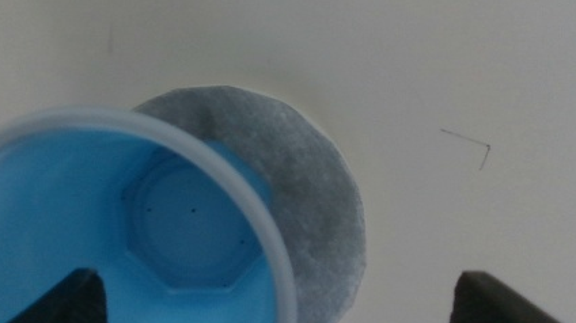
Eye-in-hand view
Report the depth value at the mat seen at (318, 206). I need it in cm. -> 18.7 cm.
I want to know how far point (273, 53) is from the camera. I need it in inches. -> 7.2 in.
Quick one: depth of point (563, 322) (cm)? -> 19.1 cm.
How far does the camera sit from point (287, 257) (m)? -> 0.187 m.
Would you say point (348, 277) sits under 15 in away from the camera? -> Yes.
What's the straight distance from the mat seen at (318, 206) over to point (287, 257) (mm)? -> 18 mm.
